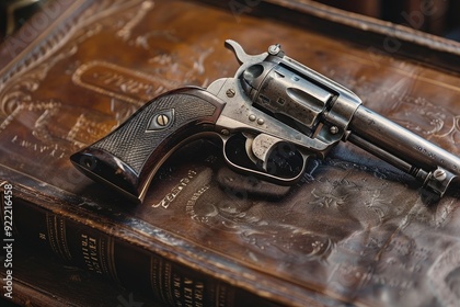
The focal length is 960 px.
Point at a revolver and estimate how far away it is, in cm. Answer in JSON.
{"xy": [264, 128], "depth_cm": 58.5}
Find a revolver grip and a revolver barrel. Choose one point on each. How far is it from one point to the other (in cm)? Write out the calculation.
Revolver grip: at (149, 139), depth ≈ 57.8 cm
Revolver barrel: at (412, 152), depth ≈ 57.2 cm
Gap in the image plane ≈ 15.8 cm
Depth gap = 57.8 − 57.2 = 0.6 cm
Straight-line distance = √(gap in the image plane² + depth gap²) = √(15.8² + 0.6²) = 15.8 cm
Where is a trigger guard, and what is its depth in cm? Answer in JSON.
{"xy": [254, 169], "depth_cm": 59.5}
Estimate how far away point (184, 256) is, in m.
0.559
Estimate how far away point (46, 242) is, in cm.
60.6
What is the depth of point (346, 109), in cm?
57.9
